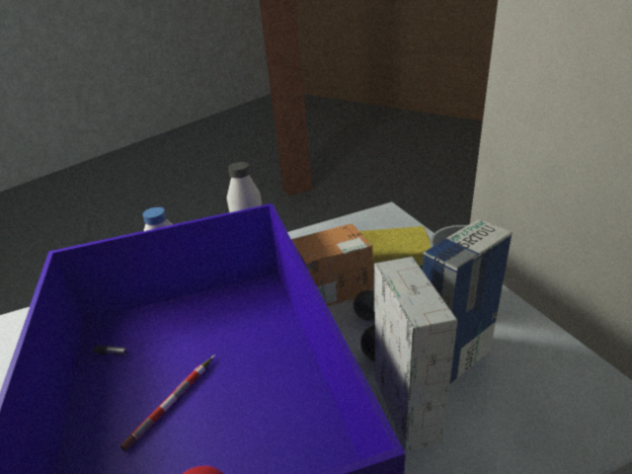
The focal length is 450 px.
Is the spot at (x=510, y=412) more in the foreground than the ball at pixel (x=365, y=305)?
Yep.

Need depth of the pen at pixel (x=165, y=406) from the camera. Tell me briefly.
Around 48.8 cm.

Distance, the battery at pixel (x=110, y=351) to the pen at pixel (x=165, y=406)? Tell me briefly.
Around 12.9 cm, point to point.

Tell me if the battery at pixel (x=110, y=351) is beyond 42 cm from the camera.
Yep.

